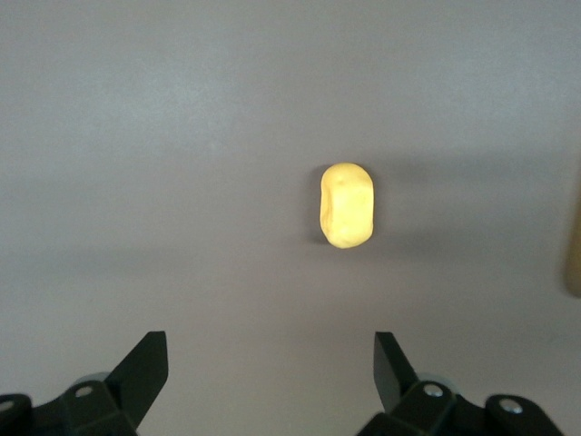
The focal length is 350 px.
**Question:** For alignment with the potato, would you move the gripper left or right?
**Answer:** right

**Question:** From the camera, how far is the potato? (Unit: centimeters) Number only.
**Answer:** 36.9

